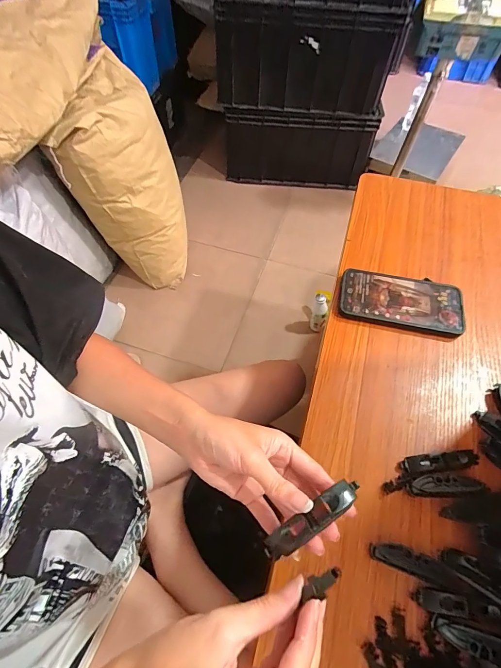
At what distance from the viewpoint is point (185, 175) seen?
1647 millimetres

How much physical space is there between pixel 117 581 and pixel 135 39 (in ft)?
5.91

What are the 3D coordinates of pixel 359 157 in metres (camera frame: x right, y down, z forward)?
(0.454, -0.739, 1.489)

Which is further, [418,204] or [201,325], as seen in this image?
[201,325]

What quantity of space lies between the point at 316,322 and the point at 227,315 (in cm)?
30.7

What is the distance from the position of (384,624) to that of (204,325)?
3.351 feet

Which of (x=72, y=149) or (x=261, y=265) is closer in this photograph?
(x=72, y=149)

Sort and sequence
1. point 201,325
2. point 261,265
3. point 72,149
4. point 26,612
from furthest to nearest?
point 261,265 > point 201,325 > point 72,149 > point 26,612

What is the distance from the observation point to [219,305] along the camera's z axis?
125.8 cm

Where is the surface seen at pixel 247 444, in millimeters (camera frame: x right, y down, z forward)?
(-2, 86, 278)

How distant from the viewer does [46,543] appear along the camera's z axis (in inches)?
13.85

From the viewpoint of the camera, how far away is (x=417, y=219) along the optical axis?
1.935 ft

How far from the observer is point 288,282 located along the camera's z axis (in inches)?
51.78

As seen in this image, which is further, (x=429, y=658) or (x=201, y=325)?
(x=201, y=325)

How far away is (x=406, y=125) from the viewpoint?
5.544 feet

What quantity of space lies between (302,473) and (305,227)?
146.4 cm

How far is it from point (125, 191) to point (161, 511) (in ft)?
2.81

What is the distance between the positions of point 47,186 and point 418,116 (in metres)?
1.27

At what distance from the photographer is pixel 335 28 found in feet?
3.84

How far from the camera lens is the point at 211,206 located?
1.55 m

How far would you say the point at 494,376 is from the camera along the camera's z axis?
1.435 feet

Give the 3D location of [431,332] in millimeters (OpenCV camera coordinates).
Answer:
(235, -2, 461)

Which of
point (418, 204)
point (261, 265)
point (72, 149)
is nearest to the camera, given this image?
point (418, 204)
